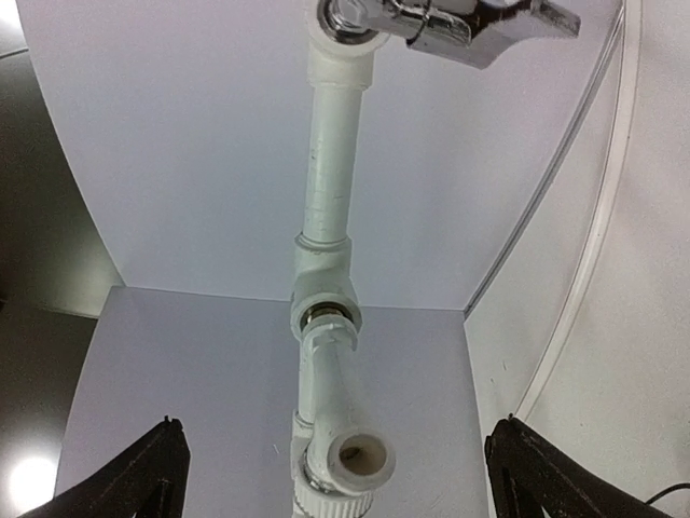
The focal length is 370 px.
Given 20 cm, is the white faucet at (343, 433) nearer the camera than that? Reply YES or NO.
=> YES.
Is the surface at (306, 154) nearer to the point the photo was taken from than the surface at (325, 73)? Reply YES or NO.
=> NO.
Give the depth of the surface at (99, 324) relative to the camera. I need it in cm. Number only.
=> 85.0
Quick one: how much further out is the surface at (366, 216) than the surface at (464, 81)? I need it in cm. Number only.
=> 23.3
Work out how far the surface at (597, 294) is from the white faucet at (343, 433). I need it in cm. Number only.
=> 48.7
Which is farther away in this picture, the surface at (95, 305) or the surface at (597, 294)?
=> surface at (95, 305)
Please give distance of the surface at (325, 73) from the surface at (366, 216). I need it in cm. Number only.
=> 56.0
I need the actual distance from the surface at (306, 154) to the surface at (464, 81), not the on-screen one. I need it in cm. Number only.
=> 28.6
